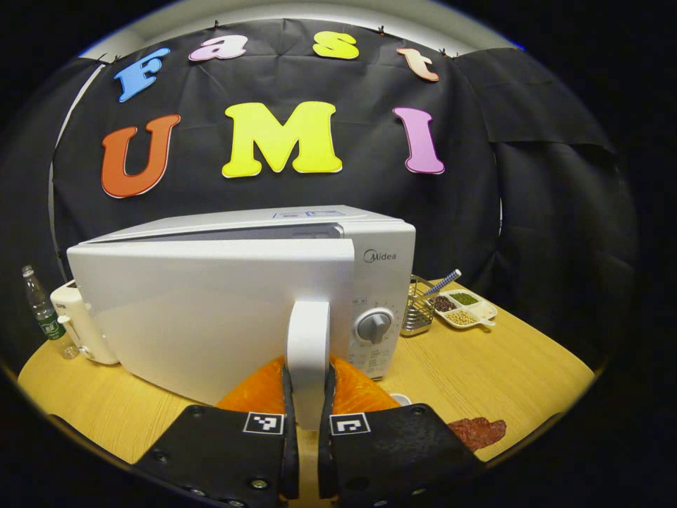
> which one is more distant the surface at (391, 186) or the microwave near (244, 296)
the surface at (391, 186)
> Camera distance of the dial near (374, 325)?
Looks like 0.208 metres.
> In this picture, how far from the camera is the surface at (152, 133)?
Roughly 0.408 metres from the viewpoint.
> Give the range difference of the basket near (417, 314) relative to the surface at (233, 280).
It's 0.252 metres farther away.
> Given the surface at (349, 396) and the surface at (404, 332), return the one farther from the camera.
Farther: the surface at (404, 332)
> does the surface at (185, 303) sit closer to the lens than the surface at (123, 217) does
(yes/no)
yes
